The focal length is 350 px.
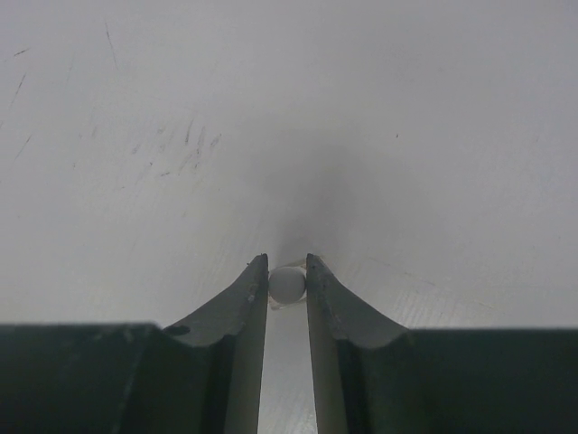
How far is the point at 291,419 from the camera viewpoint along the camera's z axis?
0.196 meters

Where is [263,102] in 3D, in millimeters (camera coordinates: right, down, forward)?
(-17, -76, 223)

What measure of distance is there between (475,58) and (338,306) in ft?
0.622

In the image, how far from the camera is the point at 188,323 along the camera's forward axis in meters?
0.079

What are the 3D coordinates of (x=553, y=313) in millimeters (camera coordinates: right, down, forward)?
(137, 48, 181)

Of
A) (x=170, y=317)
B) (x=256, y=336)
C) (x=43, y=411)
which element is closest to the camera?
(x=43, y=411)

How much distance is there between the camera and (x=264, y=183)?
0.710ft

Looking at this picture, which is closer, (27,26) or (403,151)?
(403,151)

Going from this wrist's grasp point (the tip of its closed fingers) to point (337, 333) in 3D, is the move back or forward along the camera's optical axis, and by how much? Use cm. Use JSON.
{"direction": "back", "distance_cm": 7.8}

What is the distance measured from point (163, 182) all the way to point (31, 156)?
107mm

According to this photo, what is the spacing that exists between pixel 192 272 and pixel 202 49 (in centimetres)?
14.9

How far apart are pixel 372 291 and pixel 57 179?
22.3 cm

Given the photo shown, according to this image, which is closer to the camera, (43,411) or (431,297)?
(43,411)

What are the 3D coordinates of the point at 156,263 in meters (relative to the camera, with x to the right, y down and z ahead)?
(-0.084, 0.026, 0.221)

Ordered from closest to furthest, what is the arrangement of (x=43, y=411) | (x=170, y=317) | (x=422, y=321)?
1. (x=43, y=411)
2. (x=422, y=321)
3. (x=170, y=317)

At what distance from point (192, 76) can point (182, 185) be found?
75mm

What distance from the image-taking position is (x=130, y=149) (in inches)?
9.26

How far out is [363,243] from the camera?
0.663ft

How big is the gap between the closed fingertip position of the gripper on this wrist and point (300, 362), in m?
0.080

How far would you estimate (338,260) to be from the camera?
20.3 centimetres

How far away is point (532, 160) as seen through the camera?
0.192 meters

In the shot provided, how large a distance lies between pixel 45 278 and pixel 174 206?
103 mm

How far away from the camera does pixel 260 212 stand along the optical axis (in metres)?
0.214

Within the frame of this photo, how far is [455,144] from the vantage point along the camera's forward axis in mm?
200

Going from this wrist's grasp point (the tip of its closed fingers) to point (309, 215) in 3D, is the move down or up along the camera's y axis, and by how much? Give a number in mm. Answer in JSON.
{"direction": "up", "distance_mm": 21}

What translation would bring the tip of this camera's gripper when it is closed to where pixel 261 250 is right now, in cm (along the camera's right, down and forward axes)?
(-1.6, 0.0, 6.2)

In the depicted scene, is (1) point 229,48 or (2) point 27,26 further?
(2) point 27,26
